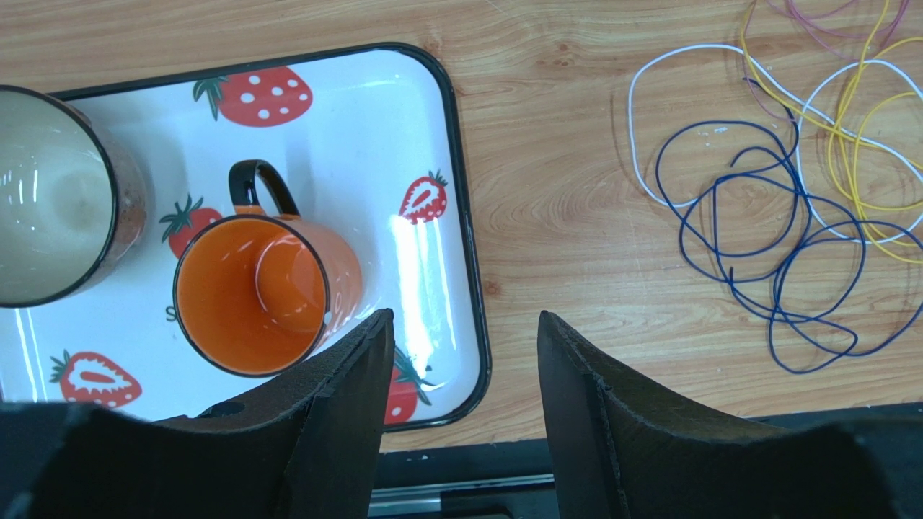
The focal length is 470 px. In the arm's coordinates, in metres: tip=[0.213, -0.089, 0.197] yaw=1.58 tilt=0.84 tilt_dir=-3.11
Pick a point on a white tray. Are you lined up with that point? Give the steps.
White tray: pixel (464, 249)
Where the gripper would land if lowered straight down: (471, 282)
Offset right in the image: about -0.006 m
Offset up in the image: about 0.023 m
Image right, in the arm's axes = (cos(yaw), sin(yaw)) = (cos(1.58), sin(1.58)) = (-0.009, 1.000)
Image up, in the arm's axes = (-sin(yaw), cos(yaw)) = (-1.000, -0.009)
Move = offset right * image right + offset up * image up = -0.006 * (-0.009, 1.000) + 0.023 * (-1.000, -0.009) = (-0.023, -0.006) m
New position = tip + move = (0.213, -0.089) + (-0.023, -0.006) = (0.190, -0.095) m
Length of the move = sqrt((-0.023)^2 + (-0.006)^2) = 0.024 m
Lined up (within 0.02 m)? 0.024 >= 0.02, so no
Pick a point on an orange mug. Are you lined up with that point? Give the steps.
Orange mug: pixel (255, 293)
Where the gripper would land if lowered straight down: (471, 282)
Offset right in the image: about -0.152 m
Offset up in the image: about -0.010 m
Image right, in the arm's axes = (cos(yaw), sin(yaw)) = (cos(1.58), sin(1.58)) = (-0.009, 1.000)
Image up, in the arm's axes = (-sin(yaw), cos(yaw)) = (-1.000, -0.009)
Move = offset right * image right + offset up * image up = -0.152 * (-0.009, 1.000) + (-0.010) * (-1.000, -0.009) = (0.011, -0.152) m
New position = tip + move = (0.213, -0.089) + (0.011, -0.152) = (0.224, -0.241) m
Length of the move = sqrt(0.011^2 + (-0.152)^2) = 0.152 m
Lined up (within 0.02 m)? 0.152 >= 0.02, so no
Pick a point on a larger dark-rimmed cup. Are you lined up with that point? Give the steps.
Larger dark-rimmed cup: pixel (48, 206)
Where the gripper would land if lowered straight down: (471, 282)
Offset right in the image: about -0.294 m
Offset up in the image: about 0.049 m
Image right, in the arm's axes = (cos(yaw), sin(yaw)) = (cos(1.58), sin(1.58)) = (-0.009, 1.000)
Image up, in the arm's axes = (-sin(yaw), cos(yaw)) = (-1.000, -0.009)
Move = offset right * image right + offset up * image up = -0.294 * (-0.009, 1.000) + 0.049 * (-1.000, -0.009) = (-0.046, -0.294) m
New position = tip + move = (0.213, -0.089) + (-0.046, -0.294) = (0.167, -0.383) m
Length of the move = sqrt((-0.046)^2 + (-0.294)^2) = 0.298 m
Lined up (within 0.02 m)? 0.298 >= 0.02, so no
